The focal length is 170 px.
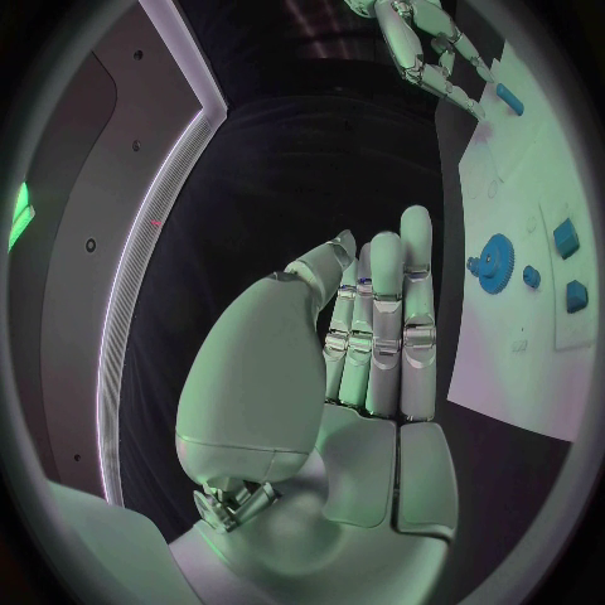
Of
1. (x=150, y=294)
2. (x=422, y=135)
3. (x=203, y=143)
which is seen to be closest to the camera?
(x=422, y=135)

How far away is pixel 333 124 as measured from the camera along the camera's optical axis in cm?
76.2

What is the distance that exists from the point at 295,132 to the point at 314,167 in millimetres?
312

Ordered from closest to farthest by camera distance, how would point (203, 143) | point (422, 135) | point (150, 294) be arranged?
1. point (422, 135)
2. point (150, 294)
3. point (203, 143)

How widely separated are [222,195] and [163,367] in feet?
2.746

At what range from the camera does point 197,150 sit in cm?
108.3

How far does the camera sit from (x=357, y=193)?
2.114ft

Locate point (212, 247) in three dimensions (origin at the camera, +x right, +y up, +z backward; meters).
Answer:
(-0.470, 0.227, -0.781)

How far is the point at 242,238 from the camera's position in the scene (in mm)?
738

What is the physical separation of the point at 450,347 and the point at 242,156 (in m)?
1.236

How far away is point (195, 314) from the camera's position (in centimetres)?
71.5

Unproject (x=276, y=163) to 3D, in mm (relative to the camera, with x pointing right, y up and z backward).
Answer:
(-151, 606, -800)

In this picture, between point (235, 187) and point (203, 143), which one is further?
point (203, 143)

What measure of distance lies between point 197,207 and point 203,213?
0.374 ft

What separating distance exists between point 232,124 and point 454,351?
1781 millimetres

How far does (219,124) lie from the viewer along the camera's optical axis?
3.803 ft

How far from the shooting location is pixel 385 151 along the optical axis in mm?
649

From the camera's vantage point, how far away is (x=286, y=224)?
0.693 meters

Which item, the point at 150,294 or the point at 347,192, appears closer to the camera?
the point at 347,192

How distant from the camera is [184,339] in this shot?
2.298 ft

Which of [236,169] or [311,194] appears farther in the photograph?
[236,169]

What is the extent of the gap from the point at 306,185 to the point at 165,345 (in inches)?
38.27

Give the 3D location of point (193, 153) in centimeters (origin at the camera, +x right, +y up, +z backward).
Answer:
(-95.4, 103.4, -106.7)
